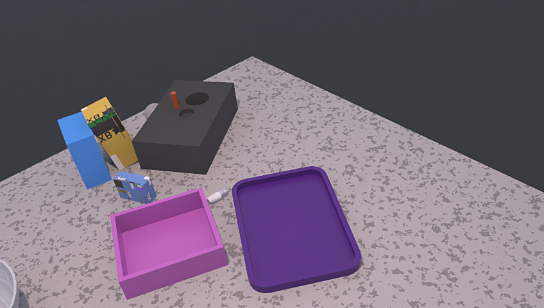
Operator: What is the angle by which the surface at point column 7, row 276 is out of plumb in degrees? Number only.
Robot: 18
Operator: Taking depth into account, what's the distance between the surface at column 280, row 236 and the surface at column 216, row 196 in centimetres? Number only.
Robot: 12.8
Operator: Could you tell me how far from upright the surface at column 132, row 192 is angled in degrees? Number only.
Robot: 0
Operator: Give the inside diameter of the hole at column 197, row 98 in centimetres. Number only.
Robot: 4.4
